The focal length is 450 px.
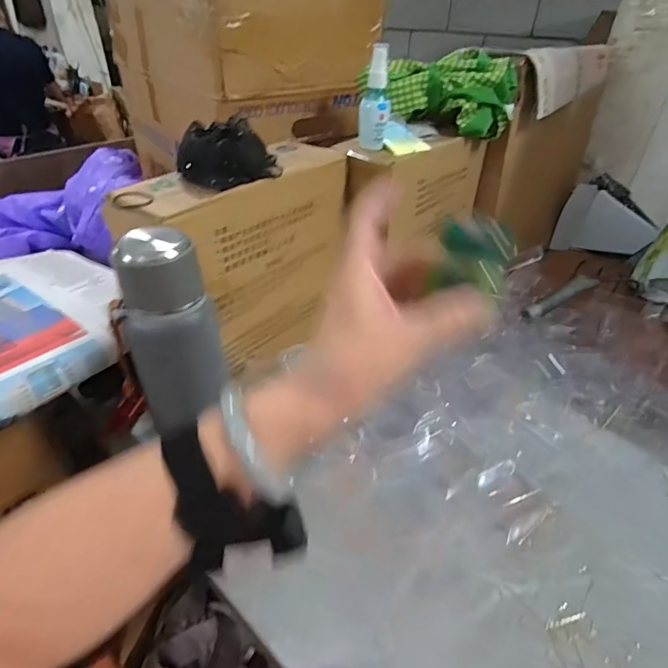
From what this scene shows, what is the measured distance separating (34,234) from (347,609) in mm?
871

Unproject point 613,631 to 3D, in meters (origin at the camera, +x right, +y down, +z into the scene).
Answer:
(0.243, 0.258, 0.389)

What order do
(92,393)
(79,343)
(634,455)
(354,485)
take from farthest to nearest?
(92,393) > (634,455) > (354,485) > (79,343)

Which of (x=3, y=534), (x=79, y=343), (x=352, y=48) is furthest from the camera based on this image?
(x=352, y=48)

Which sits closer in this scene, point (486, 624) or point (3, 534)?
point (3, 534)

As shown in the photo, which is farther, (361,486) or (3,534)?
(361,486)

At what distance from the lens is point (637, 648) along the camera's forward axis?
380mm

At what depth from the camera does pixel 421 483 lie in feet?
1.62

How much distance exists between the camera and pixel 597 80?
84.1 cm

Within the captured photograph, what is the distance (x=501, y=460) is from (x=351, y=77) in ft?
2.17

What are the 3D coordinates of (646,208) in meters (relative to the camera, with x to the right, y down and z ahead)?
(0.657, -0.263, 0.940)

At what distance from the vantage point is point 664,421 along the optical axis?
1.928 ft

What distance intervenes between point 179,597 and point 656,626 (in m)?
0.62

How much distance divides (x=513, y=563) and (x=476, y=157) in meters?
0.61

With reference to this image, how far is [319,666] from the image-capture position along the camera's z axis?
36.6cm

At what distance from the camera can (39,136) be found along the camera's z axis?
2347 mm

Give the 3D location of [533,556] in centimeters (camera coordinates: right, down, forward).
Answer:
(19.6, 21.9, 44.1)

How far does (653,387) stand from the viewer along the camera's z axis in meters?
0.62

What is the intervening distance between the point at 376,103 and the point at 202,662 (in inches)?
32.34

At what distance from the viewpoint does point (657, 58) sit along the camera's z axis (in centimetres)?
85.2

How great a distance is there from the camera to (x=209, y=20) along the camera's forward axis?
0.63m

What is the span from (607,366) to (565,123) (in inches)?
18.01

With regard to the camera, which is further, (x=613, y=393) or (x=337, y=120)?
(x=337, y=120)
